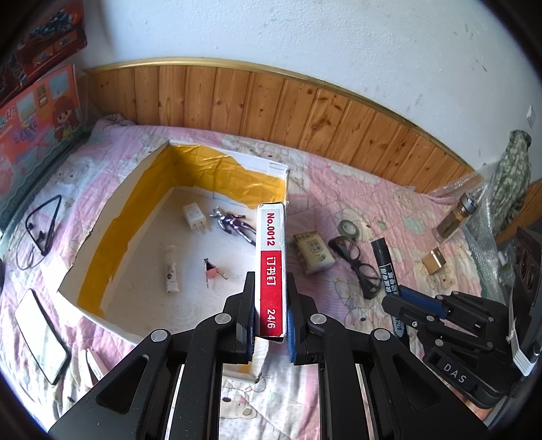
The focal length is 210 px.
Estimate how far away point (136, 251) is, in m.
0.302
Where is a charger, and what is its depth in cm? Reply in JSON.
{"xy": [194, 217], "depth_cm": 35.0}
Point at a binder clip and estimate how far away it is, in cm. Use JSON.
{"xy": [212, 271], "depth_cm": 30.4}
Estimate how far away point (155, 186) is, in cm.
33.1
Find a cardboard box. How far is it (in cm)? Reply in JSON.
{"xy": [112, 298], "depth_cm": 24.0}
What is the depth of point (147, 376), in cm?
4.4
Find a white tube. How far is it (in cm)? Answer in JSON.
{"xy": [171, 276], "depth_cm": 28.7}
